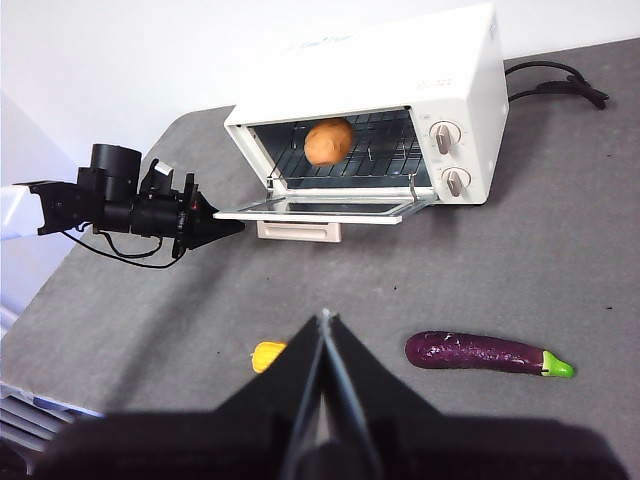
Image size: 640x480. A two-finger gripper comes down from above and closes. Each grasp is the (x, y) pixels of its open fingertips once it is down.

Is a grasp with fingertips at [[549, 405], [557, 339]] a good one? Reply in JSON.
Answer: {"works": false, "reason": "off_balance"}

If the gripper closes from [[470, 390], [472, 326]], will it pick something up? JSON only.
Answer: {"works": true}

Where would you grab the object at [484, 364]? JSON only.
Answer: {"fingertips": [[472, 389], [482, 328]]}

